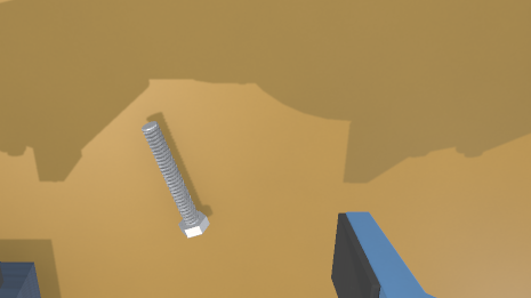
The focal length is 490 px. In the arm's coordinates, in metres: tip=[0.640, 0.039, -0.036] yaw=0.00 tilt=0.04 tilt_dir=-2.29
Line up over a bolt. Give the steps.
Bolt: at (176, 182)
Going straight down, the gripper lands at: (173, 191)
Error right in the picture ≈ 0.001 m
Error up in the picture ≈ 0.004 m
Picture right, in the arm's axes = (cos(yaw), sin(yaw)) = (cos(0.00), sin(0.00)) = (1.000, 0.000)
Picture up, in the arm's axes = (-sin(yaw), cos(yaw)) = (0.000, 1.000)
Move = error right * picture right + error up * picture up = 0.001 * (1.000, 0.000) + 0.004 * (0.000, 1.000) = (0.001, 0.004) m
New position = tip + move = (0.640, 0.039) + (0.001, 0.004) = (0.641, 0.043) m
Distance to move = sqrt(0.001^2 + 0.004^2) = 0.004 m
Lined up to begin with (within 0.02 m)? 0.004 < 0.02, so yes
